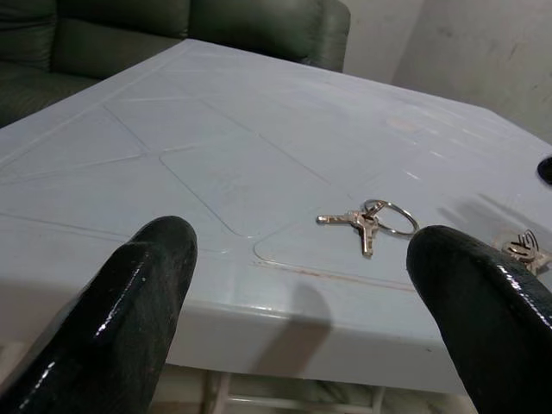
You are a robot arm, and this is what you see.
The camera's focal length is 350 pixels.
Q1. Depth to the spot at pixel <201, 398>, please. Use a full sentence.
A1. The spot at pixel <201, 398> has a depth from the camera of 0.831 meters.

Q2. So how far is the spot at pixel <357, 131> from the spot at pixel <201, 398>? Use a full sentence.
A2. Measured point to point, the spot at pixel <357, 131> and the spot at pixel <201, 398> are 0.729 meters apart.

Q3. How far are the spot at pixel <72, 234> and the spot at pixel <385, 302> from each other? Use a full sentence.
A3. As the crow flies, the spot at pixel <72, 234> to the spot at pixel <385, 302> is 0.159 meters.

Q4. Between the spot at pixel <528, 220> and the spot at pixel <357, 131>, what's closest to the camera? Use a full sentence.
A4. Weighing the spot at pixel <528, 220> against the spot at pixel <357, 131> for camera distance, the nearer is the spot at pixel <528, 220>.

Q5. Estimate the camera's range to the spot at pixel <10, 235>. Use a full sentence.
A5. From the viewpoint of this photo, the spot at pixel <10, 235> is 0.159 meters away.

Q6. Any idea how far the spot at pixel <10, 235> is from the spot at pixel <528, 220>? Use a full sentence.
A6. The distance separating the spot at pixel <10, 235> and the spot at pixel <528, 220> is roughly 0.394 meters.

